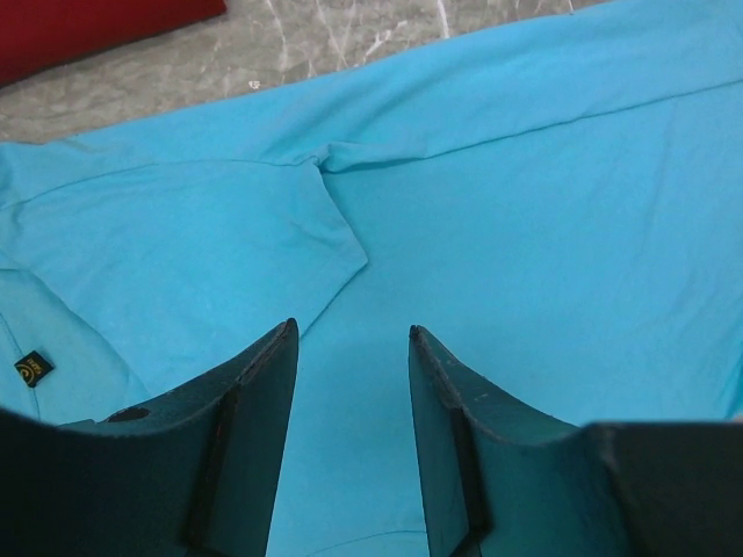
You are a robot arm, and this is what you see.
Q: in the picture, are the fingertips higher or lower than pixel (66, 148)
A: lower
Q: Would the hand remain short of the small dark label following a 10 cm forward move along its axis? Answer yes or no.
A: no
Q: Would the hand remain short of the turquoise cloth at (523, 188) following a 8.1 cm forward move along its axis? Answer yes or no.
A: yes
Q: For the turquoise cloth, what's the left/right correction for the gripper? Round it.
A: 12 cm to the right
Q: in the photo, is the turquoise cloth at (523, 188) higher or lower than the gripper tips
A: higher
